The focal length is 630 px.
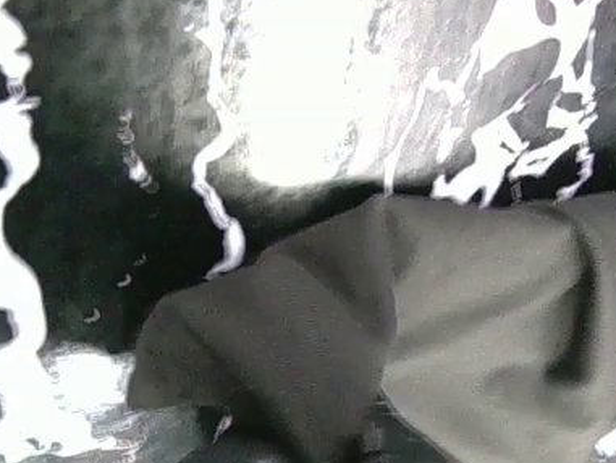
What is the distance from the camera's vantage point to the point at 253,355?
0.322ft

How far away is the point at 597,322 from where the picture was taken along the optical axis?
165 millimetres

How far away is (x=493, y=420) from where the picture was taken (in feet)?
0.564

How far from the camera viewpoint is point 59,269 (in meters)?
0.100

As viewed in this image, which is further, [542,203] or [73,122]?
[542,203]

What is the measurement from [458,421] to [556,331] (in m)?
0.036

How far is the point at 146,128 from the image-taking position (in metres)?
0.094

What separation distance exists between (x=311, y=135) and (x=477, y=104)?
3.6 centimetres

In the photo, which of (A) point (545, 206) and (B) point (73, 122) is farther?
(A) point (545, 206)

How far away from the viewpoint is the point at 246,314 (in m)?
0.103

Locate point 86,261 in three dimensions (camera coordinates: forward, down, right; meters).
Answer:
(0.101, 0.005, -0.035)

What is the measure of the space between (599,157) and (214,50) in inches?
4.18

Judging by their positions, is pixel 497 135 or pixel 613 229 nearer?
pixel 497 135

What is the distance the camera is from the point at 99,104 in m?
0.088

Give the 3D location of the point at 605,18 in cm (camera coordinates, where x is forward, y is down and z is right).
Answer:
(12.7, -4.2, 5.9)

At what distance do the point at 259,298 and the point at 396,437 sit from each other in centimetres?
3.3

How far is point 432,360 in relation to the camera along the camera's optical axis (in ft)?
0.484

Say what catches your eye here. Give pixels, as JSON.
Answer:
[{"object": "black fabric", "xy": [298, 340]}]
